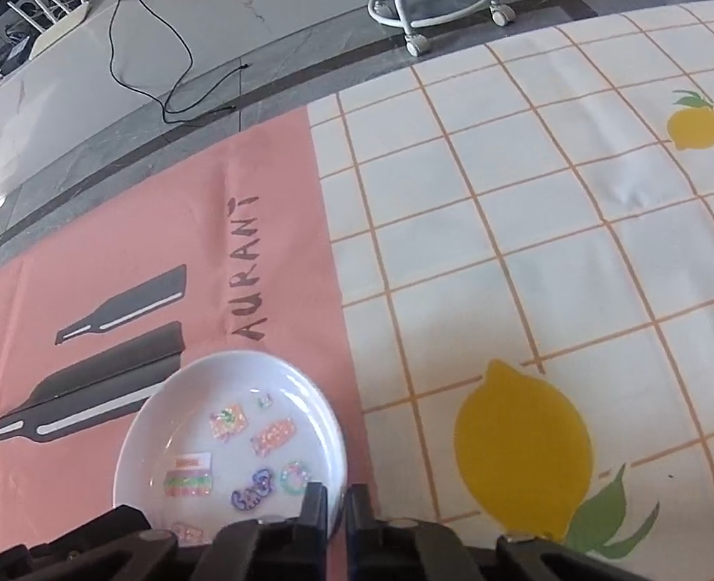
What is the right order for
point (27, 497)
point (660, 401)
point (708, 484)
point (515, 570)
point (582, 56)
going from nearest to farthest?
point (515, 570) < point (708, 484) < point (660, 401) < point (27, 497) < point (582, 56)

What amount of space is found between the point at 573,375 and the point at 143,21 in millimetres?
1313

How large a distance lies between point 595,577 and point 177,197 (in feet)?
1.03

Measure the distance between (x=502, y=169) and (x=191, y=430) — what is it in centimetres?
17.9

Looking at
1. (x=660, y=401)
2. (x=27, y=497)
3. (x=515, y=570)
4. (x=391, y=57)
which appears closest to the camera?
(x=515, y=570)

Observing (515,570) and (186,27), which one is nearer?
(515,570)

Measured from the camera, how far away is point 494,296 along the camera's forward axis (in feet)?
0.69

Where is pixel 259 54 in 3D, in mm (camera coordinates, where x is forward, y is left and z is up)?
(1242, 236, 600)

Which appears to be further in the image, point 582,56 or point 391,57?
point 391,57

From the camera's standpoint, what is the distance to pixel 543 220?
223 mm

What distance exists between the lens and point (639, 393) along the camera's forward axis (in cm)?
17.1

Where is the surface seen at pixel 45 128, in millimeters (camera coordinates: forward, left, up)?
(1294, 869, 492)

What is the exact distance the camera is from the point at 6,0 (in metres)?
1.14

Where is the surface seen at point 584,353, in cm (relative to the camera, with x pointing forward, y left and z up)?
(18.7, -8.5, -2.1)

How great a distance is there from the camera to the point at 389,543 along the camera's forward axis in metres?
0.09

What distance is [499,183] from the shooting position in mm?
242

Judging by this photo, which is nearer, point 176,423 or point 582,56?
point 176,423

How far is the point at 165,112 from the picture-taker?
1.26m

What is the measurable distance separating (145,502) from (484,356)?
13.8 centimetres

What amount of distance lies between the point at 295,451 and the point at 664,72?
10.88 inches

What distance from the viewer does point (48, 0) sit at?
1148 millimetres

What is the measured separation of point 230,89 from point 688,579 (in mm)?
1272

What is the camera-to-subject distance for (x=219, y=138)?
108.9cm
